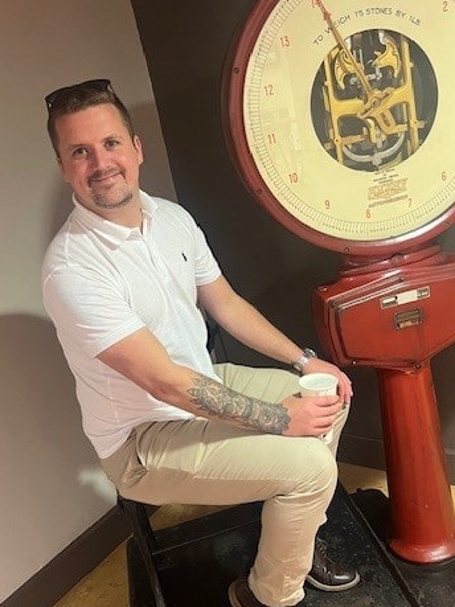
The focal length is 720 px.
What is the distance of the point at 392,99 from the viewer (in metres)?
1.29

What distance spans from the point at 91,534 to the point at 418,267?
126cm

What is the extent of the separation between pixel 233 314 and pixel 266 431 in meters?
0.41

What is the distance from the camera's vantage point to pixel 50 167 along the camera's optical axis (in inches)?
76.7

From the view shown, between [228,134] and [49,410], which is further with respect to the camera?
[49,410]

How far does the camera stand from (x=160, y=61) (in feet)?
6.98

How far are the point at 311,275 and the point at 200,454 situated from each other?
0.81 m

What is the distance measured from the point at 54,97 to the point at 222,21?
679 millimetres

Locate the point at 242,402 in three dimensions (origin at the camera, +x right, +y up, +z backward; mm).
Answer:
(30, -191, -1378)

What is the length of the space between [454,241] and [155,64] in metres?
1.02

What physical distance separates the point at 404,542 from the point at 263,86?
1.07 meters

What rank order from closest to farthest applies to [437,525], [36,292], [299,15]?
[299,15] < [437,525] < [36,292]

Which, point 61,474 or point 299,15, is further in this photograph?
point 61,474

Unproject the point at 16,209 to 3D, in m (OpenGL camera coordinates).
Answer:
(-0.55, 0.24, -1.88)

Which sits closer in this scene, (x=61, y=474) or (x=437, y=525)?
(x=437, y=525)

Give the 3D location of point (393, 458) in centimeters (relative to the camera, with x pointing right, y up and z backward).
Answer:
(37, -35, -160)

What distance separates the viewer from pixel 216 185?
2.16 m

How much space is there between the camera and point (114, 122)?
57.9 inches

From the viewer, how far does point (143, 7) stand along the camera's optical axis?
2.10 meters

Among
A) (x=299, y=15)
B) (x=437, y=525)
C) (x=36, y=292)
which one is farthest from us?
(x=36, y=292)

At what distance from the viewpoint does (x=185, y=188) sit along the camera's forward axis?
7.38ft

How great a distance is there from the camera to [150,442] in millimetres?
1458

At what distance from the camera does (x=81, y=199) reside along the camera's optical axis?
4.88 feet
